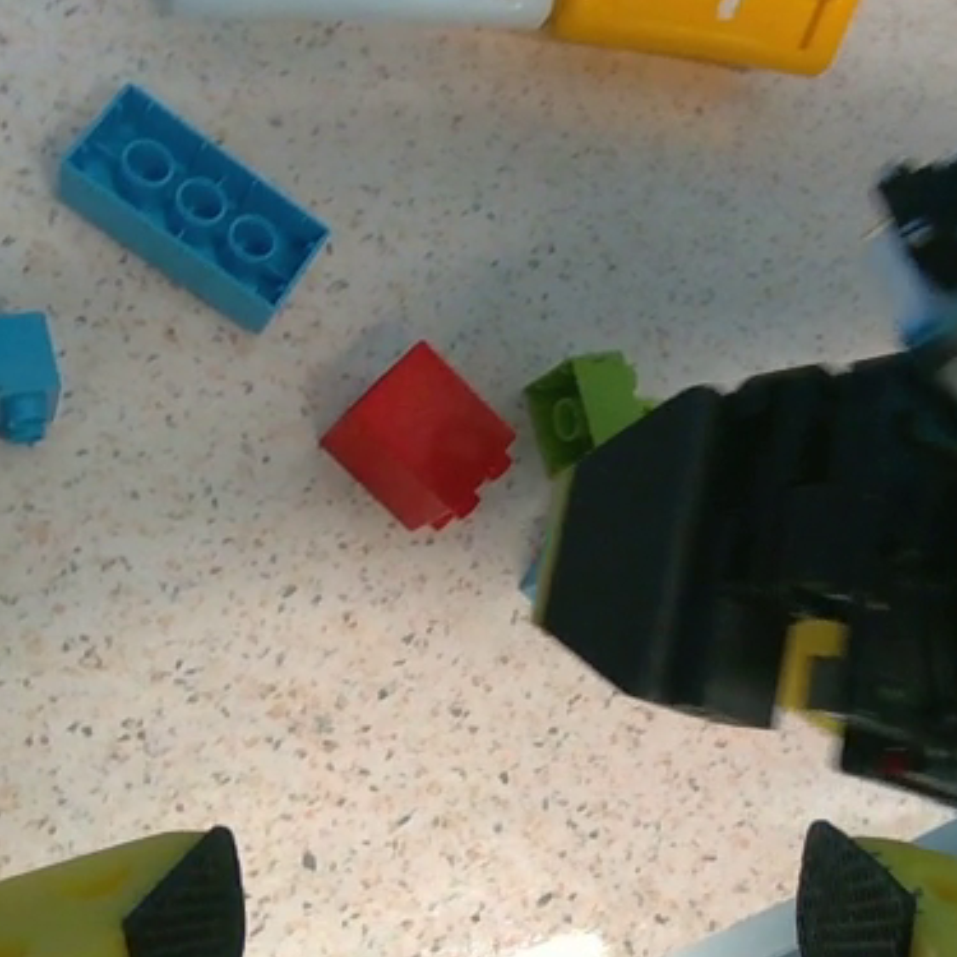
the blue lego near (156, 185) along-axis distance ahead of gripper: 20.0 centimeters
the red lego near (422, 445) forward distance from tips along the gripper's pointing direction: 18.1 centimeters
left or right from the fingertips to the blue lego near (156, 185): left
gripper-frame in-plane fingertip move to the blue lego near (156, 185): 9.7 centimeters to the left, 3.4 centimeters up
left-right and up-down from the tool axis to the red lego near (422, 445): 2.8 centimeters to the left, 3.1 centimeters down
